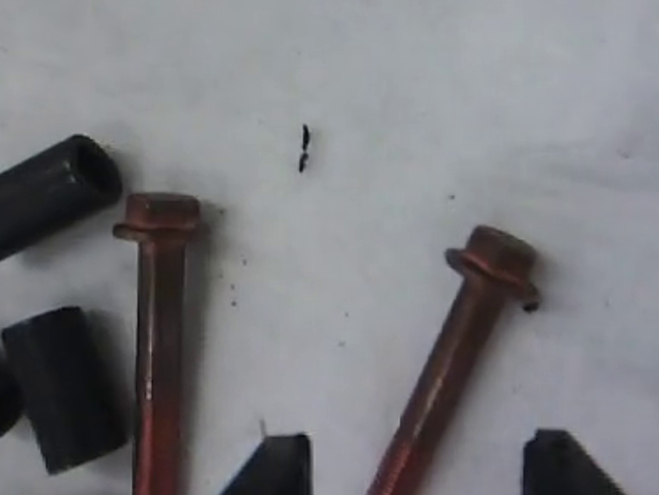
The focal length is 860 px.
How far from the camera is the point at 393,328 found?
0.187 meters

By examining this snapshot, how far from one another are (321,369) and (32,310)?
0.072 m

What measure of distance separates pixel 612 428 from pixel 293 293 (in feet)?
0.245

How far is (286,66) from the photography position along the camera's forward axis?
0.192m

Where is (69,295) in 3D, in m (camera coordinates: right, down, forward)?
(-0.061, 0.011, 0.209)

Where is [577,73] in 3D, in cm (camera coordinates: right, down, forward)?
(5.1, -3.6, 17.3)

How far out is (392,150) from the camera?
7.30 inches

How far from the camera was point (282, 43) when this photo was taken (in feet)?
0.628

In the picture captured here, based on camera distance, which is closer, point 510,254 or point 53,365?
point 510,254

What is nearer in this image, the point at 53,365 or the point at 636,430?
the point at 636,430

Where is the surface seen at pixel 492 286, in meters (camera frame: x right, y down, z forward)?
(0.033, 0.008, 0.170)

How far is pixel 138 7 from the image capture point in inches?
7.92

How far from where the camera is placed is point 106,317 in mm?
207

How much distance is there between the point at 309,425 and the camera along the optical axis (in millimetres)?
107

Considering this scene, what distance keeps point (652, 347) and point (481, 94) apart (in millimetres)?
63

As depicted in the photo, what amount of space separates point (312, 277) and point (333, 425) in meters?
0.033

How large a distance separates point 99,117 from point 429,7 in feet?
0.265

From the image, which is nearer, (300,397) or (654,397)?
(654,397)

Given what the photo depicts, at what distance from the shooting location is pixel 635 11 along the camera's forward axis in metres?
0.169

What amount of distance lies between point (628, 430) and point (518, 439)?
8.3 cm

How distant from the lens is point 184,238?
0.626 ft
